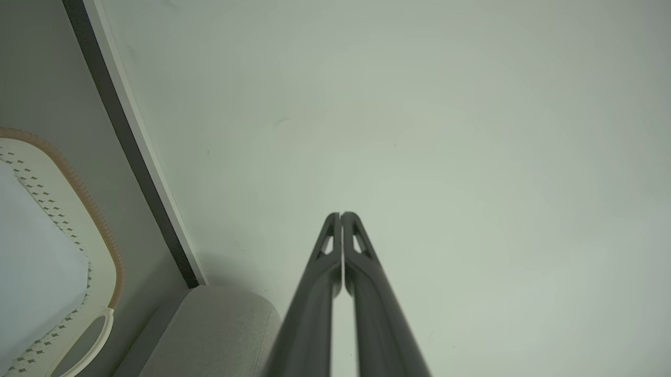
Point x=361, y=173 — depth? 0.60 meters
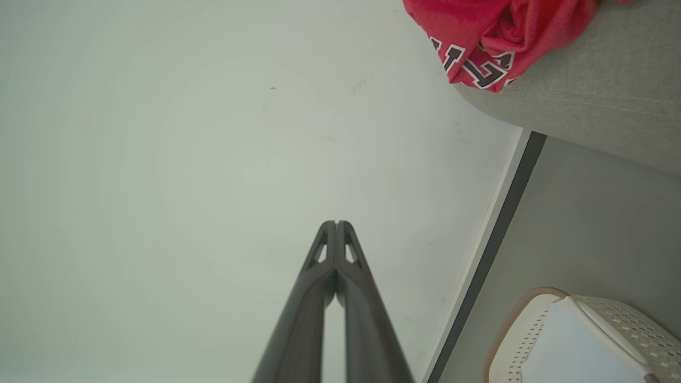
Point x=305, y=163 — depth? 0.56 meters
